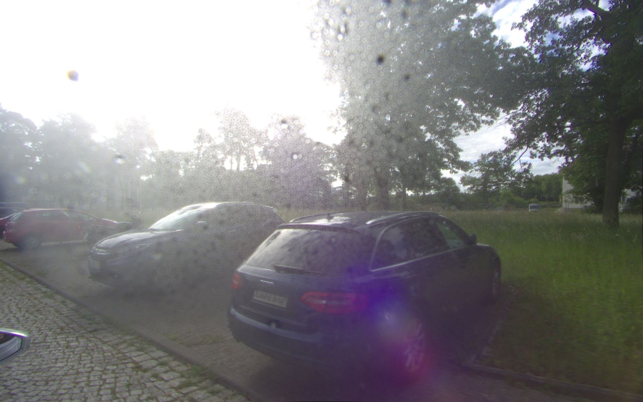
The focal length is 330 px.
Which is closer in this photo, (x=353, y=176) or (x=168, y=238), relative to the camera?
(x=168, y=238)

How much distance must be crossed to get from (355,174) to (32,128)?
47.7 m

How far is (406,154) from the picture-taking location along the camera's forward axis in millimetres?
32909

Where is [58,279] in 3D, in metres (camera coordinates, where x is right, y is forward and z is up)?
(-5.50, 6.86, -1.46)

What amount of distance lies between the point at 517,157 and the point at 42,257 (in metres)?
20.6

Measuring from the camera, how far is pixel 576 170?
121 feet

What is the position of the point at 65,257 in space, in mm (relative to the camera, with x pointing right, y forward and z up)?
(-7742, 9936, -1450)

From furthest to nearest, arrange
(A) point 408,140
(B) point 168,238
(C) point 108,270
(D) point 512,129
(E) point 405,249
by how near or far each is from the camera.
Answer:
(A) point 408,140 > (D) point 512,129 > (B) point 168,238 > (C) point 108,270 > (E) point 405,249

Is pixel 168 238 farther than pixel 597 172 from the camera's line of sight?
No

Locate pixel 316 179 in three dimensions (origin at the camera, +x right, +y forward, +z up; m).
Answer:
(-1.00, 64.07, 5.23)

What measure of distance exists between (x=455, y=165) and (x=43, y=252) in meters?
28.3

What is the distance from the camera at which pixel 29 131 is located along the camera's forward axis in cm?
4492

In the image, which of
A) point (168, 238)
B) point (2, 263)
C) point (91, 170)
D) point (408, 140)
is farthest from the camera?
point (91, 170)

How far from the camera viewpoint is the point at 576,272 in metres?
5.28

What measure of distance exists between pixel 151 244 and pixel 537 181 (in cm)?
1696

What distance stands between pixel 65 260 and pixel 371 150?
19.8 metres

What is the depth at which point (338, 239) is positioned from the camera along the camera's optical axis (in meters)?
3.26

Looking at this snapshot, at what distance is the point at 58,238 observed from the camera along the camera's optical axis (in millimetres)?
12925

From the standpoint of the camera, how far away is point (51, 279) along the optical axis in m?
6.95

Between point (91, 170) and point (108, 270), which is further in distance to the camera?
point (91, 170)

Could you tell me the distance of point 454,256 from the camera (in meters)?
3.66

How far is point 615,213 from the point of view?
1555 centimetres

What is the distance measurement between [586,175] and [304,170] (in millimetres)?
41427
